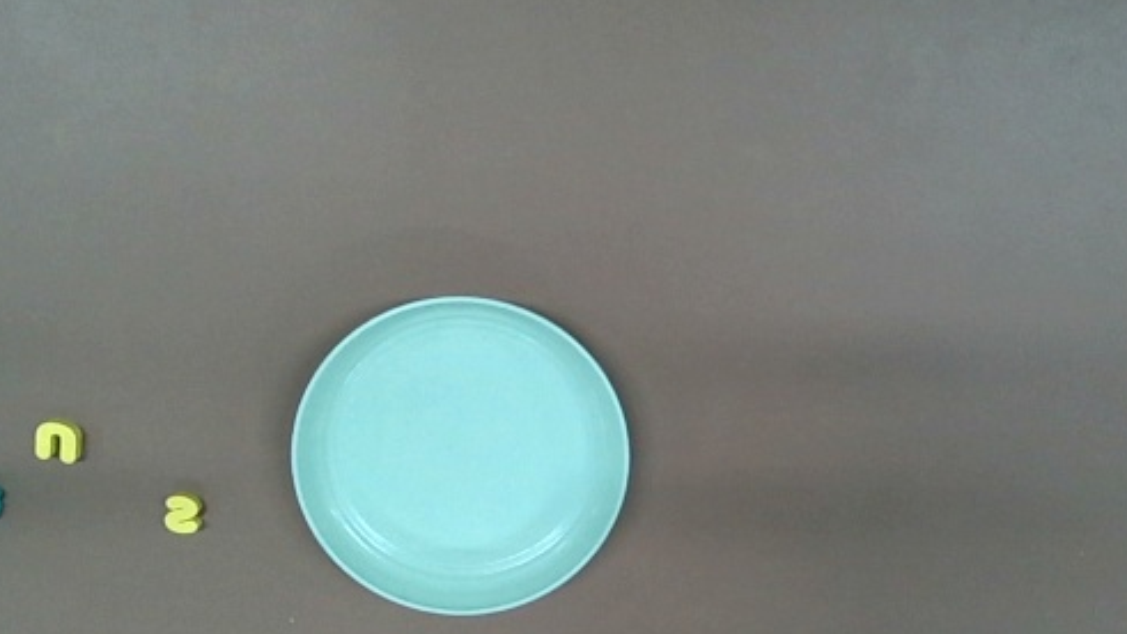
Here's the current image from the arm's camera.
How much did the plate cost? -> Can't tell from the photo.
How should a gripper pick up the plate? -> Grip it gently by the raised rim and keep it level as you lift.
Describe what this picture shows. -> A round, pale turquoise plate sits on a plain brownish surface, with two small yellow letter- or number-shaped pieces to its left and a bit of a dark teal object at the left edge.
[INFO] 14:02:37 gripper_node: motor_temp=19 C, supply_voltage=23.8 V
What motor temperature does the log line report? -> The log line reports a motor temperature of 19 C.
Not the length, the width: how wide is the green plate at (462, 453), in inches? No need to be exact. -> 8 inches
